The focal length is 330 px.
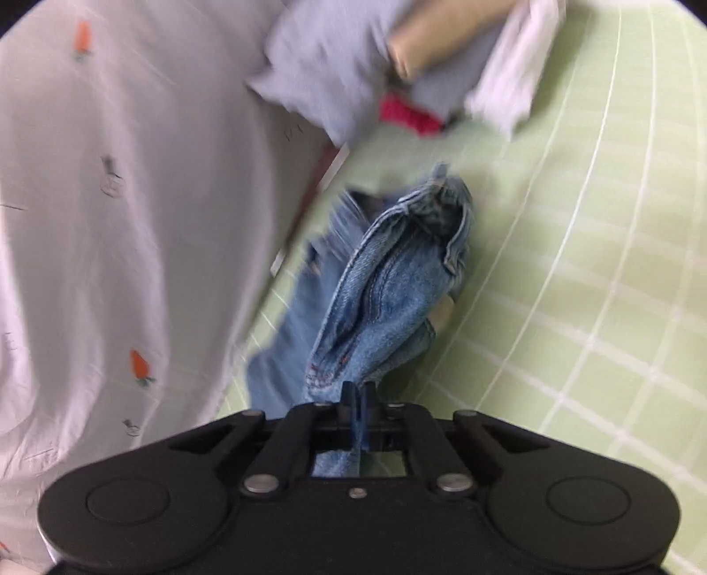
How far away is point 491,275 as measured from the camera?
0.756 feet

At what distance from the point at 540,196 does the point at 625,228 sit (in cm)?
7.8

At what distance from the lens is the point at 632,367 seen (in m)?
0.135

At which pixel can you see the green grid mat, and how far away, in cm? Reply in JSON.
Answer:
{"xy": [597, 288], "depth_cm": 16.7}

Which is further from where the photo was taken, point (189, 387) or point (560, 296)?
point (189, 387)

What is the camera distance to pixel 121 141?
0.287 m

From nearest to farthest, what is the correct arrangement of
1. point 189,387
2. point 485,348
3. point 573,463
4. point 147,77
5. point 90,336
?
point 573,463
point 485,348
point 147,77
point 90,336
point 189,387

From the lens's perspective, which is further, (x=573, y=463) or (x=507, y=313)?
(x=507, y=313)

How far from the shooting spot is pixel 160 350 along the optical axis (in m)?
0.431

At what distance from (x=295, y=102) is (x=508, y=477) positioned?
0.339 m

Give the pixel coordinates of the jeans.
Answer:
(389,283)

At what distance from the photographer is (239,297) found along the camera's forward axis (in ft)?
1.572

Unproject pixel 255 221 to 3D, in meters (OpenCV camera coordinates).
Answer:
(-0.153, -0.125, 0.450)

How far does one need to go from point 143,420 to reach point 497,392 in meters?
0.557

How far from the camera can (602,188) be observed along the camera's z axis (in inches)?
7.09

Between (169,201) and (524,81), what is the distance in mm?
424

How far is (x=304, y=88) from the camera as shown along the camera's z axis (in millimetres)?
262

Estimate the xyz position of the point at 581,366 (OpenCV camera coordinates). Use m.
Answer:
(0.130, 0.035, 0.160)

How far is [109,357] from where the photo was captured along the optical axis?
15.11 inches
